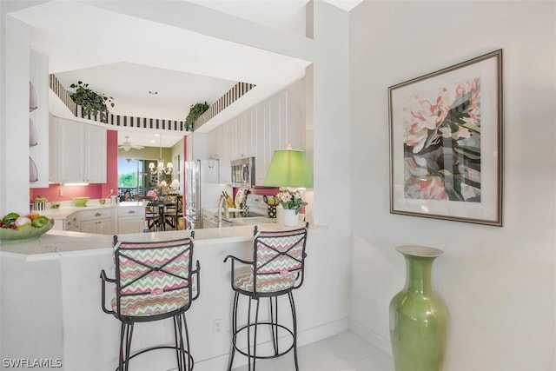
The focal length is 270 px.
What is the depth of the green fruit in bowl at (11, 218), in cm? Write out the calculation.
Edges: (1, 219), (19, 216)
True span ≈ 10.7 cm
Span in pixels = √((19 - 1)² + (219 - 216)²) = 18 px
Depth = focal length · true span / span in pixels = 270 · 10.7 / 18 = 160.5 cm
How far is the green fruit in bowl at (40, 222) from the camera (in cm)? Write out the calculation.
Edges: (31, 221), (49, 221)
True span ≈ 11.1 cm
Span in pixels = 49 - 31 = 18 px
Depth = focal length · true span / span in pixels = 270 · 11.1 / 18 = 166.5 cm
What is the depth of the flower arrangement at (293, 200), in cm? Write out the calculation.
Edges: (278, 203), (307, 203)
True span ≈ 24.5 cm
Span in pixels = 307 - 278 = 29 px
Depth = focal length · true span / span in pixels = 270 · 24.5 / 29 = 228.1 cm
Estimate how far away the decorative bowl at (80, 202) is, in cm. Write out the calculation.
Edges: (72, 200), (89, 200)
True span ≈ 27.6 cm
Span in pixels = 89 - 72 = 17 px
Depth = focal length · true span / span in pixels = 270 · 27.6 / 17 = 438.4 cm
